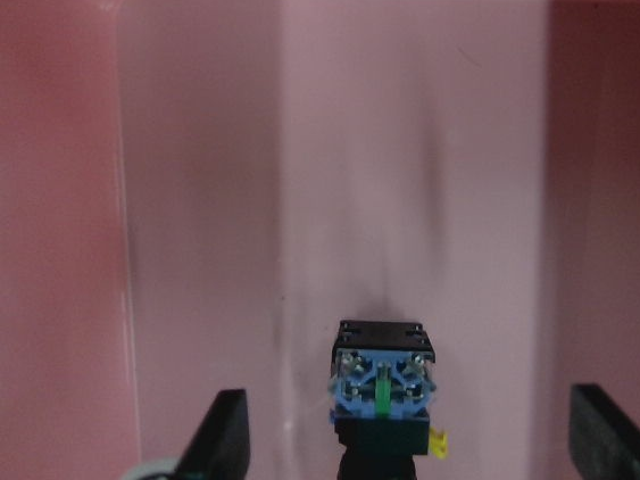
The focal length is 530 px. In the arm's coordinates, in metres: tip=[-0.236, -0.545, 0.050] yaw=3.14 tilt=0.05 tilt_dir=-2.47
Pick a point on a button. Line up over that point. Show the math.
Button: pixel (382, 389)
Where the gripper would land: (399, 376)
Offset right in the image: about -0.006 m
Offset up in the image: about -0.004 m
Image right, in the arm's axes = (cos(yaw), sin(yaw)) = (cos(3.14), sin(3.14)) = (-1.000, 0.002)
Image up, in the arm's axes = (-sin(yaw), cos(yaw)) = (-0.002, -1.000)
Move = offset right * image right + offset up * image up = -0.006 * (-1.000, 0.002) + (-0.004) * (-0.002, -1.000) = (0.006, 0.004) m
Target = tip + move = (-0.236, -0.545) + (0.006, 0.004) = (-0.230, -0.541) m
Distance to move = sqrt(0.006^2 + 0.004^2) = 0.007 m
Lined up to begin with (within 0.02 m)? 0.007 < 0.02, so yes
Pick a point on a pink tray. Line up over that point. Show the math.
Pink tray: pixel (68, 218)
Where the gripper would land: (399, 376)
Offset right in the image: about -0.104 m
Offset up in the image: about 0.057 m
Image right, in the arm's axes = (cos(yaw), sin(yaw)) = (cos(3.14), sin(3.14)) = (-1.000, 0.002)
Image up, in the arm's axes = (-sin(yaw), cos(yaw)) = (-0.002, -1.000)
Move = offset right * image right + offset up * image up = -0.104 * (-1.000, 0.002) + 0.057 * (-0.002, -1.000) = (0.104, -0.057) m
Target = tip + move = (-0.236, -0.545) + (0.104, -0.057) = (-0.132, -0.602) m
Distance to move = sqrt(0.104^2 + (-0.057)^2) = 0.119 m
Lined up to begin with (within 0.02 m)? 0.119 >= 0.02, so no
